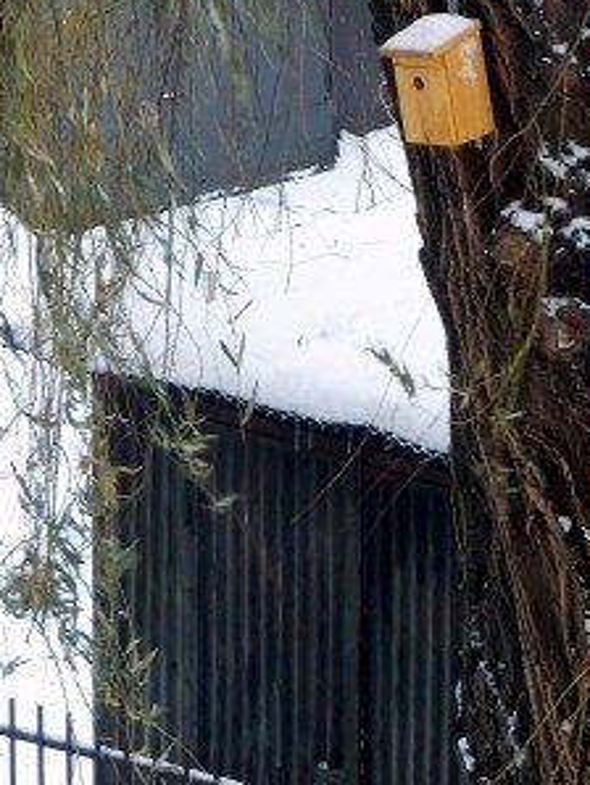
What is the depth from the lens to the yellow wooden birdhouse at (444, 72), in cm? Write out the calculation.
Edge pixels: (431, 14), (450, 149)
Actual size across the line of sight ≈ 17.6 cm
Size in pixels = sqrt((450 - 431)^2 + (149 - 14)^2) = 136 px
Focal length ≈ 4370 px
Distance = focal length * actual size / size in pixels = 4370 * 17.6 / 136 = 565.5 cm
